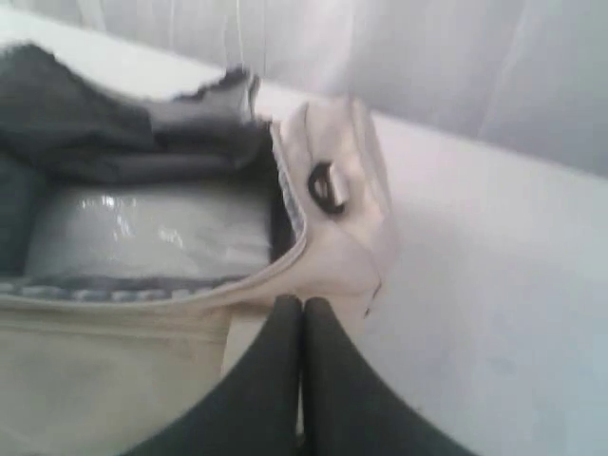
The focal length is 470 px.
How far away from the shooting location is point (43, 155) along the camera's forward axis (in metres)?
0.467

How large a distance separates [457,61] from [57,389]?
0.674 m

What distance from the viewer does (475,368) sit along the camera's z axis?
0.491 meters

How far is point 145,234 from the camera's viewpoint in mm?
478

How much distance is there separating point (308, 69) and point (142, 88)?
0.286 meters

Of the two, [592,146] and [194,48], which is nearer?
[592,146]

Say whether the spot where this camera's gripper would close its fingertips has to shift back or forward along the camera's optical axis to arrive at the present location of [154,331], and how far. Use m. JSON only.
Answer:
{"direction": "forward", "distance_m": 0.226}

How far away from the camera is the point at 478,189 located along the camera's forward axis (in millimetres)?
690

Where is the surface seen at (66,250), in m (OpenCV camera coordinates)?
(-0.228, 0.040, 0.454)

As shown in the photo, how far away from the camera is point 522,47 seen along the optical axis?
2.239ft

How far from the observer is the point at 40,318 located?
12.92 inches

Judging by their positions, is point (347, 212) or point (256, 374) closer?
point (256, 374)

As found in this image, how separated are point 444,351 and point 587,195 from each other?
0.370 m

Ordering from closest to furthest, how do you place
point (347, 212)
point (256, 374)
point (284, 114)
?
1. point (256, 374)
2. point (347, 212)
3. point (284, 114)

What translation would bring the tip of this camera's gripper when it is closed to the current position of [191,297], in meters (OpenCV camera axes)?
(-0.076, 0.029, 0.201)

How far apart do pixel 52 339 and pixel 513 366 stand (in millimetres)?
435

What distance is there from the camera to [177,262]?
0.455 m

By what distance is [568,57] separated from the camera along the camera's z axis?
0.668 meters

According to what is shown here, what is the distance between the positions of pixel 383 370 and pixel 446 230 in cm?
22.7

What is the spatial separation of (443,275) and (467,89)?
338 millimetres

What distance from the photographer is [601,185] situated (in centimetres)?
74.7

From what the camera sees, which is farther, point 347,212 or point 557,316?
point 557,316

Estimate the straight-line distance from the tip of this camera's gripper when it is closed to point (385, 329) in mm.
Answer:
419

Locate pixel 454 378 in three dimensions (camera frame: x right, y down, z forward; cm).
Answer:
(15.5, 17.3, 48.2)

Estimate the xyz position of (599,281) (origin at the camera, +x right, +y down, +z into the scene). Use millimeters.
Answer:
(366, 89, 582)

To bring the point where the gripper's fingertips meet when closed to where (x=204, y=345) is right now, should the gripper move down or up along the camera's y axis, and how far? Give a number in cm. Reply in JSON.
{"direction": "down", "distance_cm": 6.9}

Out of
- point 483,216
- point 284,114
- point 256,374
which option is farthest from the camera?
point 284,114
